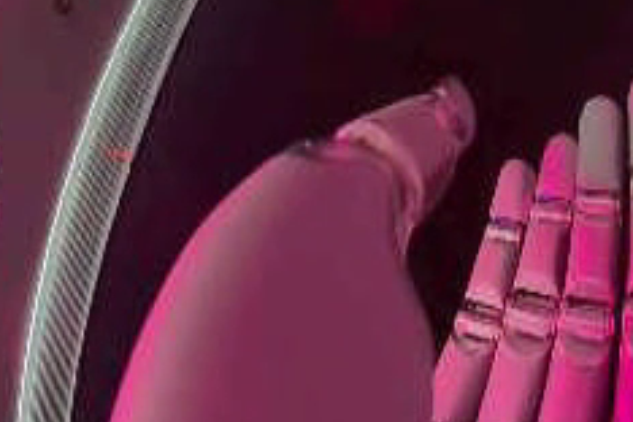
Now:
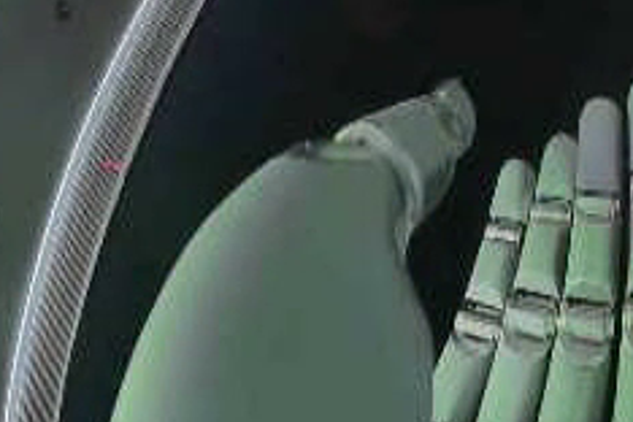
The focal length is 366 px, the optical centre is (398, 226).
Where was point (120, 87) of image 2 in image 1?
[122, 78]
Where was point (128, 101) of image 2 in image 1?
[130, 91]
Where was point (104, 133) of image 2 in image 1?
[107, 124]
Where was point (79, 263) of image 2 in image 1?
[87, 254]
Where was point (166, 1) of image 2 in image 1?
out of view
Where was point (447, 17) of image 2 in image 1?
out of view
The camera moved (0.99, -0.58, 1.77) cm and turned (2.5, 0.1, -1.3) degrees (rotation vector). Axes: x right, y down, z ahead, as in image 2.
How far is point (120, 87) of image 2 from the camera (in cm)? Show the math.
Match in image 1: (122, 78)
Lens distortion: too large to triangulate
Estimated depth ≈ 102.5 cm
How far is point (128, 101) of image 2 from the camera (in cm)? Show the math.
Match in image 1: (130, 91)
Lens distortion: too large to triangulate
Estimated depth ≈ 105.0 cm
